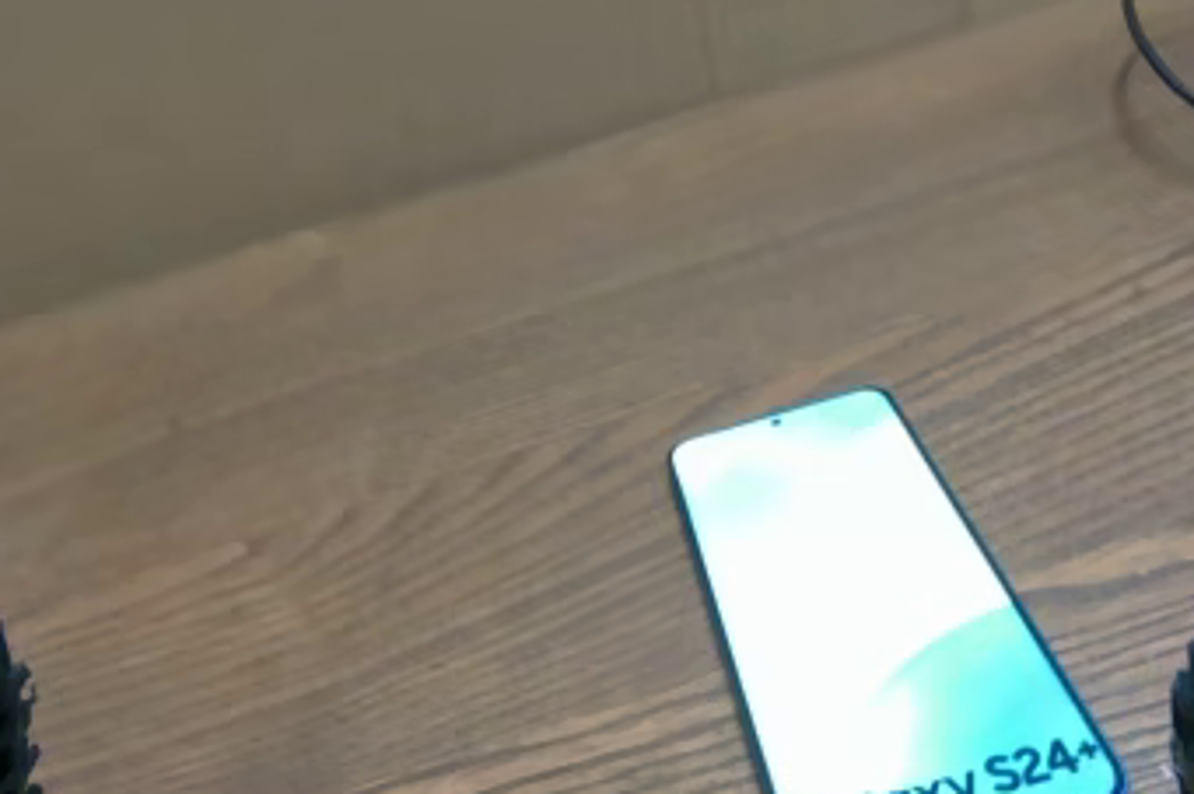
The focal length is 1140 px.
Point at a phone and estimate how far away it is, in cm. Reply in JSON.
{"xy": [936, 760], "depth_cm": 25.5}
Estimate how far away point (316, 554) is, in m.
0.39
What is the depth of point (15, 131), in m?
0.60
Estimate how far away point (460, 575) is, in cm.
36.0
